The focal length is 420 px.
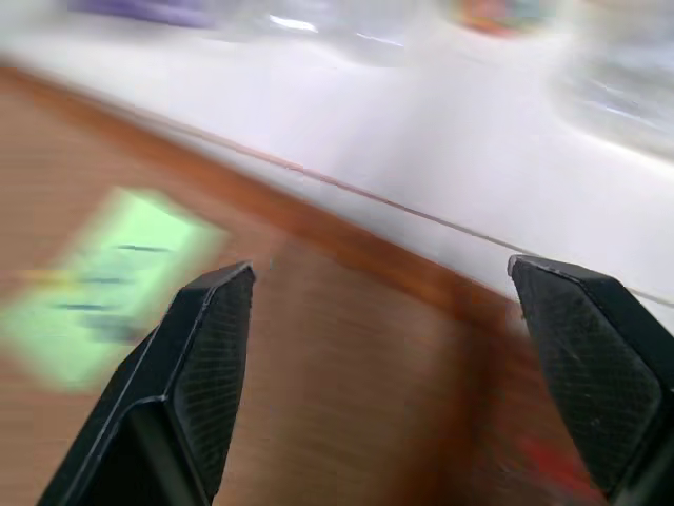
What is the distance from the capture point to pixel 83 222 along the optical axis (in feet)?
0.611

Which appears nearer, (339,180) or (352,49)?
(339,180)

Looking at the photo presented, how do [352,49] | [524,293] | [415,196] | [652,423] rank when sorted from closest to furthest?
[652,423] < [524,293] < [415,196] < [352,49]

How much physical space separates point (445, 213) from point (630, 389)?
13.1cm

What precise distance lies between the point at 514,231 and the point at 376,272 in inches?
2.60

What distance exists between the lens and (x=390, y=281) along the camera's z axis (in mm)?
161

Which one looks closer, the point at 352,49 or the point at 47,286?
the point at 47,286

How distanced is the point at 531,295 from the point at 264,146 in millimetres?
160

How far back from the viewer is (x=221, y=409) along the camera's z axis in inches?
2.94

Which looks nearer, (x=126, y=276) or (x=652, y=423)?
(x=652, y=423)

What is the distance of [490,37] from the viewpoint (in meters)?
0.260

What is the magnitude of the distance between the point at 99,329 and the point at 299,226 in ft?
0.288

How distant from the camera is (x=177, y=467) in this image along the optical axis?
0.061 metres

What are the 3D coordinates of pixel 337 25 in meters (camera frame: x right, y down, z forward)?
(0.003, -0.149, 0.271)

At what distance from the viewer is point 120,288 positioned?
0.166m

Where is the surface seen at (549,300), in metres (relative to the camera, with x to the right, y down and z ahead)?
(0.044, 0.010, 0.084)

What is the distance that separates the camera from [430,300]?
0.155 m

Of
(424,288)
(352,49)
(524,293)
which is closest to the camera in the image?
(524,293)

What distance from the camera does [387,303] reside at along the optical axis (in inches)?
6.10

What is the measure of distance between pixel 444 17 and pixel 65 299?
27.4 centimetres

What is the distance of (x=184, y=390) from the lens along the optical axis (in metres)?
0.061

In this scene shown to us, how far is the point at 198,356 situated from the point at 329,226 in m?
0.117

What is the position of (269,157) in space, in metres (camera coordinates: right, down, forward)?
(-0.032, -0.048, 0.209)
